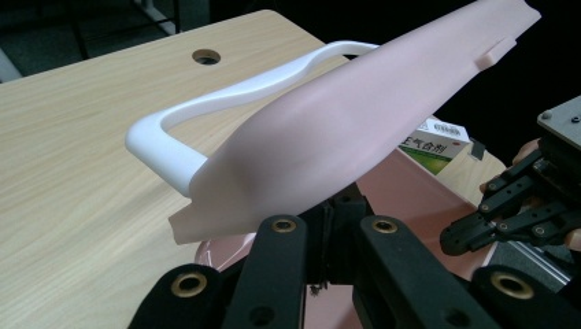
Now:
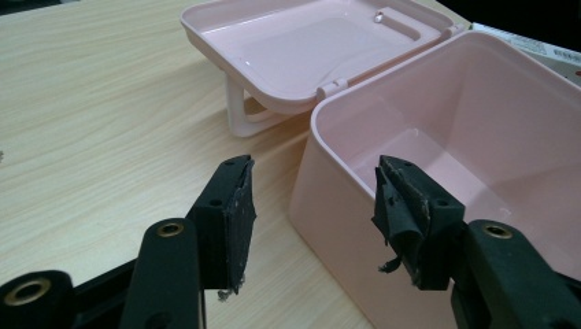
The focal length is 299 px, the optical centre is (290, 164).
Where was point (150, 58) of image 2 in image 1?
[63, 150]
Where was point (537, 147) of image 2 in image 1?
[421, 222]
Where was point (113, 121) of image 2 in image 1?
[18, 230]
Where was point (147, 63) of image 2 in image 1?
[60, 157]
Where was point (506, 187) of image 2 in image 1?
hidden
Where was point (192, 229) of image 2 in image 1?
on the gripper
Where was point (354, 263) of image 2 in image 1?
out of view
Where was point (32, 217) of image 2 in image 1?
out of view
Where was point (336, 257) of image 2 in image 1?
out of view
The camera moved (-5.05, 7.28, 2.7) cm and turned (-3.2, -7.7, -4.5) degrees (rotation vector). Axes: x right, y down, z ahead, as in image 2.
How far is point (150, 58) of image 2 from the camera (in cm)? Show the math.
Match in image 1: (63, 150)
Lens distortion: small
Without the rotation = (63, 150) rotated by (3.2, 7.7, 4.5) degrees = (122, 120)
Disparity in y = 120 − 58 = 62 px
Pixels from centre = 120 − 164 = -44 px
Depth = (focal length × move down − pixels from centre × move ahead) / disparity = (299 × 7.28 − (-44) × 2.7) / 62 = (2176.72 − (-118.8)) / 62 = 2295.52 / 62 = 37.0 cm
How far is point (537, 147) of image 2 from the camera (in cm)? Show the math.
Match in image 1: (421, 222)
Lens distortion: small
Without the rotation = (421, 222) rotated by (3.2, 7.7, 4.5) degrees = (466, 221)
Disparity in y = 221 − 147 = 74 px
Pixels from centre = 221 − 164 = 57 px
Depth = (focal length × move down − pixels from centre × move ahead) / disparity = (299 × 7.28 − 57 × 2.7) / 74 = (2176.72 − 153.9) / 74 = 2022.82 / 74 = 27.3 cm
